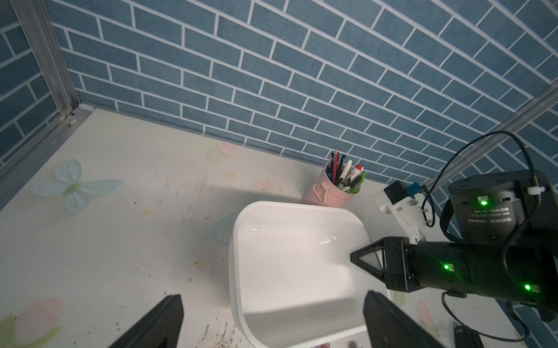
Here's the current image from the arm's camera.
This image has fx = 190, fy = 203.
Must the jaws be moved left so they line up with the pink pen cup @ column 324, row 195?
Answer: Nope.
Checking: how far is the pink pen cup @ column 324, row 195 from my camera right now?
Answer: 17.2 in.
